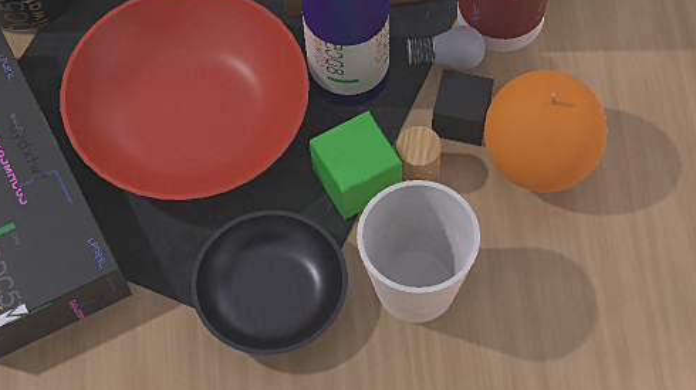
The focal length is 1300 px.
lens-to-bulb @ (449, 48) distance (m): 0.824
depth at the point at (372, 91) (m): 0.828
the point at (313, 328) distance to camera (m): 0.759
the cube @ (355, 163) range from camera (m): 0.772
